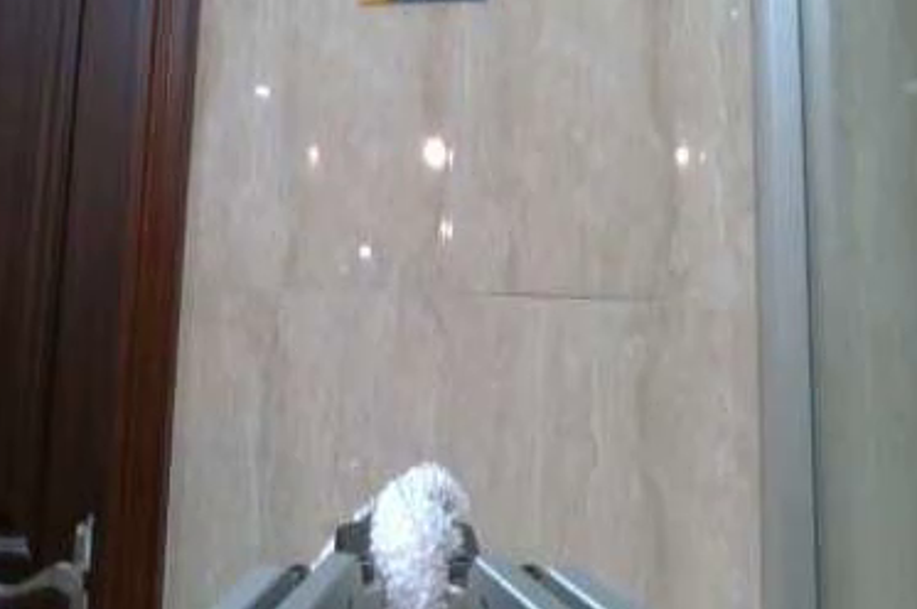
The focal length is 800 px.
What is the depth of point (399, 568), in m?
0.188
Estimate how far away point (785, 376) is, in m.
0.642
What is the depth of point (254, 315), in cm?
74.2
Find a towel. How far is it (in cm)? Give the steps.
Location: (419, 553)
Edges: (369, 543), (454, 550)
Apparent size = √((454 - 369)² + (550 - 543)²) = 85 px
Real size ≈ 2.1 cm
Distance from the camera = focal length · real size / apparent size = 800 · 2.1 / 85 = 19.8 cm
